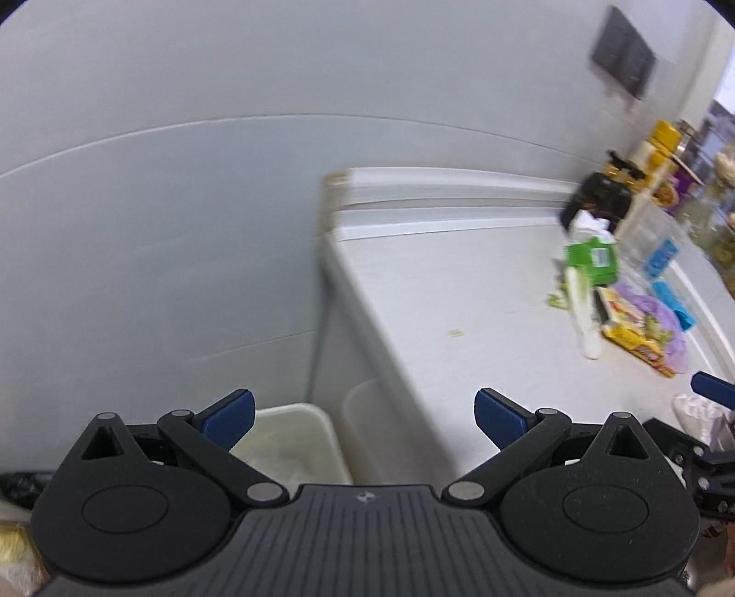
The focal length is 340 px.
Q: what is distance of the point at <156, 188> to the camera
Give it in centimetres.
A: 20.7 cm
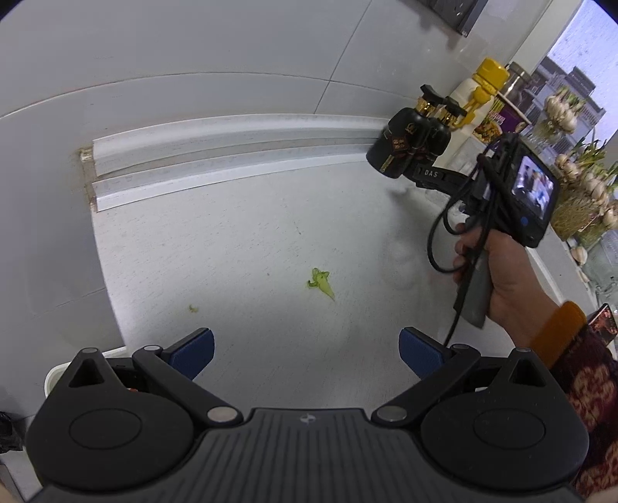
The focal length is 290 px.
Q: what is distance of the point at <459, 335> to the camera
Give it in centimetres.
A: 28.2 cm
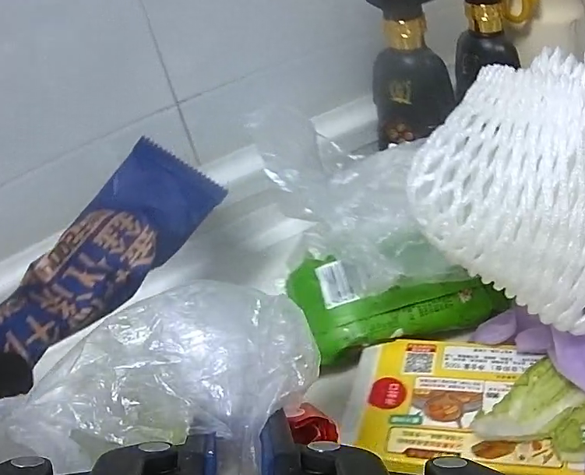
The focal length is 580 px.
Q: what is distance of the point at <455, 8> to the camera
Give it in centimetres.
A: 36.6 cm
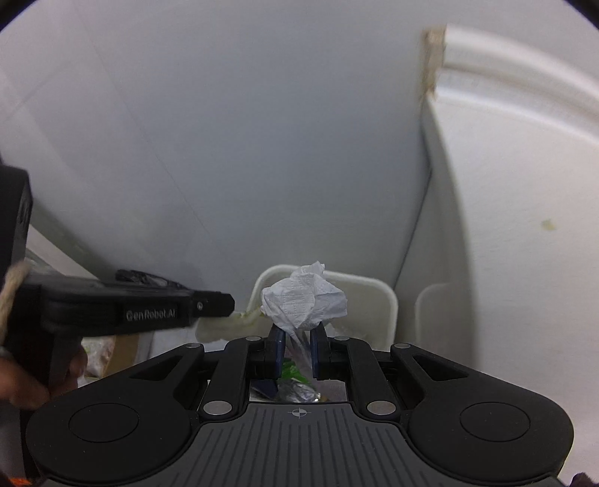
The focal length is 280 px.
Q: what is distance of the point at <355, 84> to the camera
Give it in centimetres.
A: 20.4 cm
